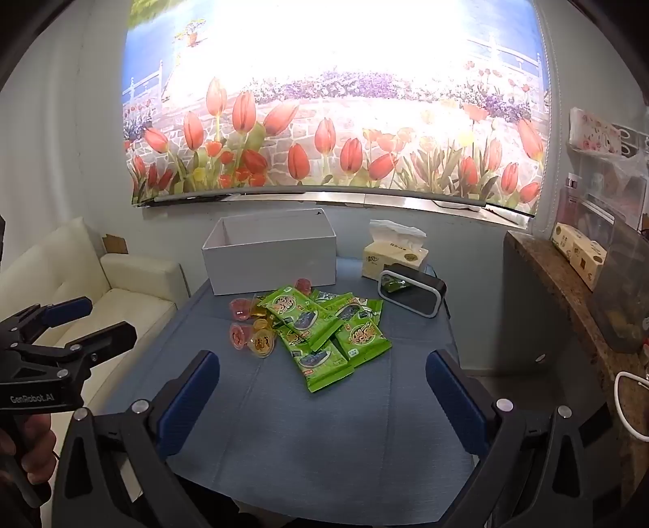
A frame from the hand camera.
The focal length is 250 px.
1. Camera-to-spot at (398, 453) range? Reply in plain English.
I'd estimate 25.5 cm.
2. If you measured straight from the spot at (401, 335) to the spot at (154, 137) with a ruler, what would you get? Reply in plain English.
It comes to 97.5 cm.
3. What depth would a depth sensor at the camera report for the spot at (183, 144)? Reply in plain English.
Depth: 64.7 cm.
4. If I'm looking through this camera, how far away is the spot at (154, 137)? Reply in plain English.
About 63.0 cm from the camera.
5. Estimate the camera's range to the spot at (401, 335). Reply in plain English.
Close to 43.5 cm.
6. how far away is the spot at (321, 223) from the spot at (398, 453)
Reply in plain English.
About 59.2 cm apart.
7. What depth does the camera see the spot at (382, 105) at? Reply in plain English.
50.0 cm or so.
